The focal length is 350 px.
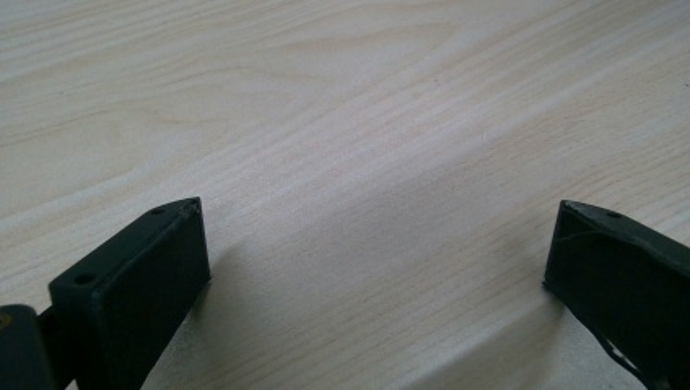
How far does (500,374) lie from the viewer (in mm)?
88

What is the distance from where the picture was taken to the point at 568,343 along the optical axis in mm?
91

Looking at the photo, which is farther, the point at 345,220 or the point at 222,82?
the point at 222,82

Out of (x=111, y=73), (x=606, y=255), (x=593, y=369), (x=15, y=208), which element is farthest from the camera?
(x=111, y=73)

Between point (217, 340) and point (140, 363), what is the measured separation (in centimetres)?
3.1

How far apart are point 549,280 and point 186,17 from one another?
16.3cm

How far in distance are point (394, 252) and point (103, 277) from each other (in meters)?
0.07

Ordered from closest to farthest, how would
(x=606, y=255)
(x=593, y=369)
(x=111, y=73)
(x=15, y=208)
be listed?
1. (x=606, y=255)
2. (x=593, y=369)
3. (x=15, y=208)
4. (x=111, y=73)

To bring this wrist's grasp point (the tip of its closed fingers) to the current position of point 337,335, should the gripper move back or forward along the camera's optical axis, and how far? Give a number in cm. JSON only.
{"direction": "back", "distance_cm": 2.1}

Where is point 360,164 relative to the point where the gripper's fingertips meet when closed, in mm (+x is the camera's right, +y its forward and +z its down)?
(-5, 0, -17)

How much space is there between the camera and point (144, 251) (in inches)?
2.45

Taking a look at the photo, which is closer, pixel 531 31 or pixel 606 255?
pixel 606 255

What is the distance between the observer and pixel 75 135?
0.393ft

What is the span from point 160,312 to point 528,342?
0.09 meters

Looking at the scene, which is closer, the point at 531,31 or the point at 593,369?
the point at 593,369

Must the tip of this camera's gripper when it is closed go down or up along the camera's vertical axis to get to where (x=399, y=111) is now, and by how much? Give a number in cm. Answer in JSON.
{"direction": "up", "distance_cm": 3.7}

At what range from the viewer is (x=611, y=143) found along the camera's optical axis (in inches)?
4.59

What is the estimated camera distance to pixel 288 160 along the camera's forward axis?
115 millimetres

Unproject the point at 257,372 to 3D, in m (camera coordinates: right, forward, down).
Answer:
(-0.022, 0.089, 0.045)

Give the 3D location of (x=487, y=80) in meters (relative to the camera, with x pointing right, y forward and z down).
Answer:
(0.052, 0.129, -0.042)

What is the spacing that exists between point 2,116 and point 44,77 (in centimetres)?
2.0

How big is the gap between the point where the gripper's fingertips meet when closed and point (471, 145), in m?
0.04

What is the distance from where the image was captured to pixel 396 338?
92mm

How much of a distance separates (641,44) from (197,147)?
0.560 ft

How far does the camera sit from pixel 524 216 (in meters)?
0.11

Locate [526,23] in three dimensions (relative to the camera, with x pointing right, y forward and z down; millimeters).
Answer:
(73, 142, -70)

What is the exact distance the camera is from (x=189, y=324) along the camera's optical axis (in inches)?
3.70
